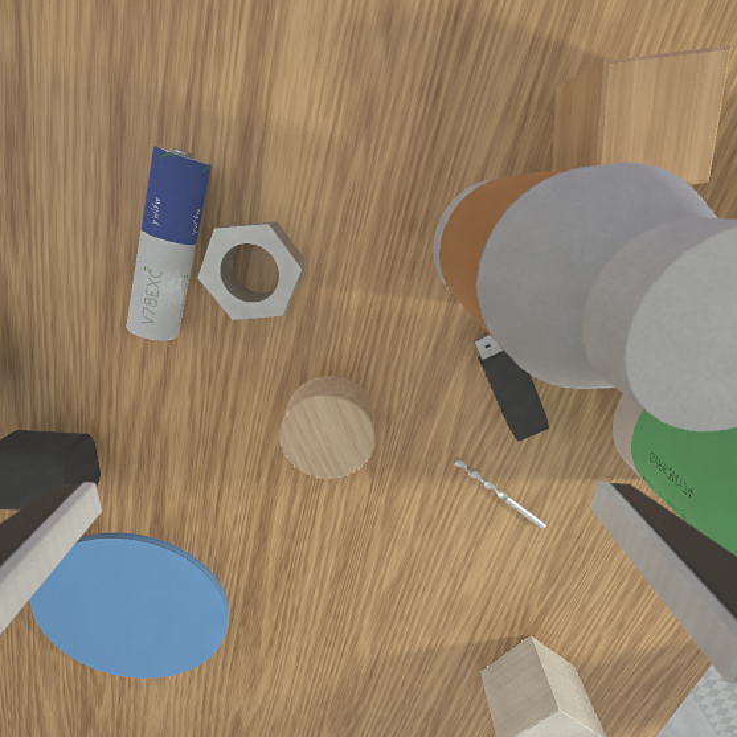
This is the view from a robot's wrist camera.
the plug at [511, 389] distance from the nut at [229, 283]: 11.9 centimetres
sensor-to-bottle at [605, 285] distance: 6.8 centimetres
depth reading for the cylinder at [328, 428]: 17.4 centimetres
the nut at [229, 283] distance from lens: 16.3 centimetres
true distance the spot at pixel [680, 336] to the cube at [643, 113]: 9.9 centimetres
